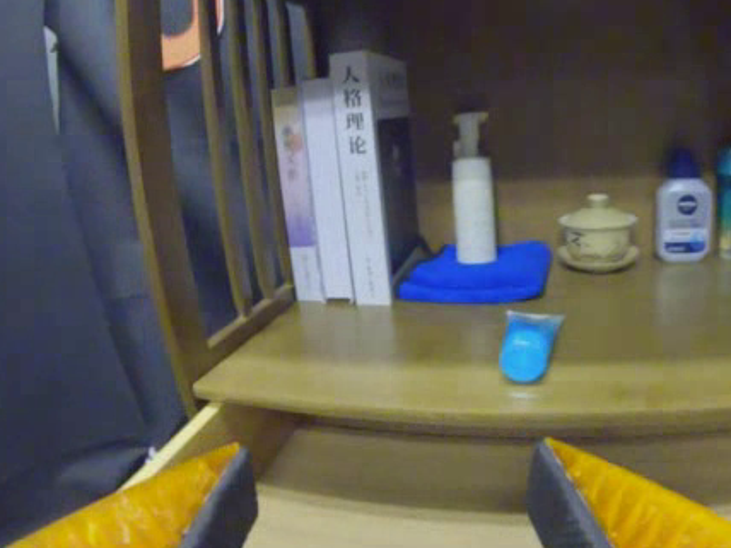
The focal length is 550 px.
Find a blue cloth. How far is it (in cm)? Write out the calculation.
Location: (506, 279)
Endpoints: (408, 277), (548, 270)
Apparent size = sqrt((548 - 408)**2 + (277 - 270)**2) = 140 px
Real size ~ 13.9 cm
Depth = focal length * real size / apparent size = 550 * 13.9 / 140 = 54.6 cm
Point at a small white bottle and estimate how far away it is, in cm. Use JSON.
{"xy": [682, 198], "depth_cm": 53.3}
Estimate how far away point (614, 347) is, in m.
0.387
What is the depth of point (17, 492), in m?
0.831
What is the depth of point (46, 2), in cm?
96.4
